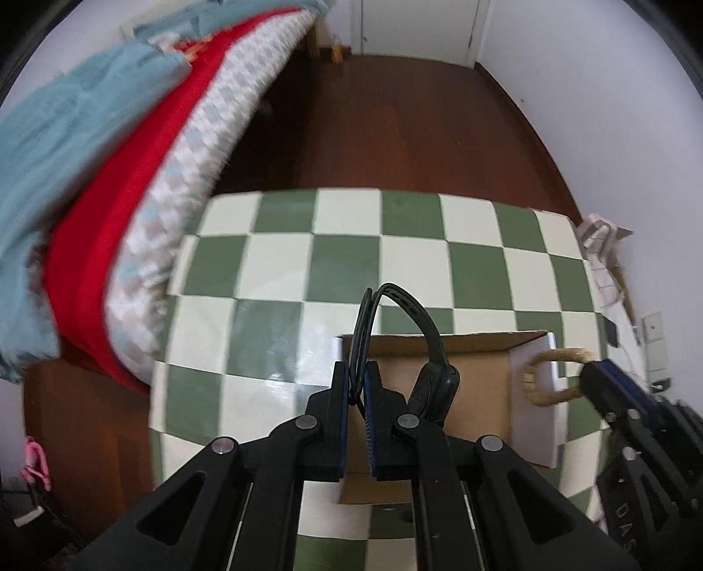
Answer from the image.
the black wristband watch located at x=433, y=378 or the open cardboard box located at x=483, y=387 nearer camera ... black wristband watch
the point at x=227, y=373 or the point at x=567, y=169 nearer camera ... point at x=227, y=373
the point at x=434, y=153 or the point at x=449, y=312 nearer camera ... point at x=449, y=312
